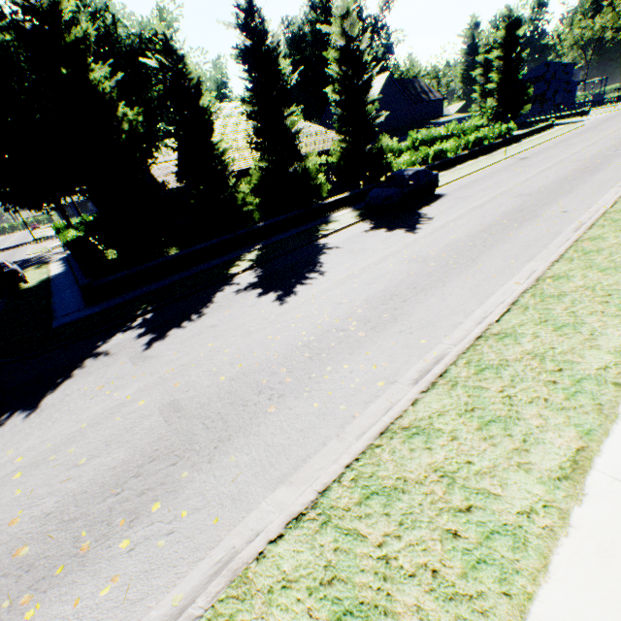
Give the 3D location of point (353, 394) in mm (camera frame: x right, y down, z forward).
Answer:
(705, 1371, 5070)

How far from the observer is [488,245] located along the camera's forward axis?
31.1 ft

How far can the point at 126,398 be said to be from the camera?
20.5 feet

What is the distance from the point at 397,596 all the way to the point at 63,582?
3573 millimetres

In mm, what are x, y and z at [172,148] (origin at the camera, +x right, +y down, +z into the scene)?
(-6314, -7378, 14180)

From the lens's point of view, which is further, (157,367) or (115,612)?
(157,367)

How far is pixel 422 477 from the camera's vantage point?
11.6ft

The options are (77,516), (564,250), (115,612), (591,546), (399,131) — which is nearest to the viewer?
(591,546)

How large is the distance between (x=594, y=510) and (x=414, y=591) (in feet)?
6.14

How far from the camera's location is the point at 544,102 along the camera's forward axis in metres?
62.7

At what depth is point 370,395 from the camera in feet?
16.3

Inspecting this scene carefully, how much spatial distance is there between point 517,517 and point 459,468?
2.13ft

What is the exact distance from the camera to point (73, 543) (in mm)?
3779

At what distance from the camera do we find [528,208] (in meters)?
11.9

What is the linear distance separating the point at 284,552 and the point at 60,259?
30.1 m

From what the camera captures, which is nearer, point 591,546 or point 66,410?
point 591,546

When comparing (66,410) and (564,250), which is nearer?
(66,410)

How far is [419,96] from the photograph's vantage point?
5212cm

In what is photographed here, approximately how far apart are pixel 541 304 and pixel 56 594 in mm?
8300

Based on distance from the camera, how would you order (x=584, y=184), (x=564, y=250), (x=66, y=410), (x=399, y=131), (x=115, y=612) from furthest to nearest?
(x=399, y=131)
(x=584, y=184)
(x=564, y=250)
(x=66, y=410)
(x=115, y=612)

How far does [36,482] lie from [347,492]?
4819mm

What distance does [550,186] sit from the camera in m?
14.0

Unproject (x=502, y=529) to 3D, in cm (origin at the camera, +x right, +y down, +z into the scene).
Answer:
(181, 207, 294)
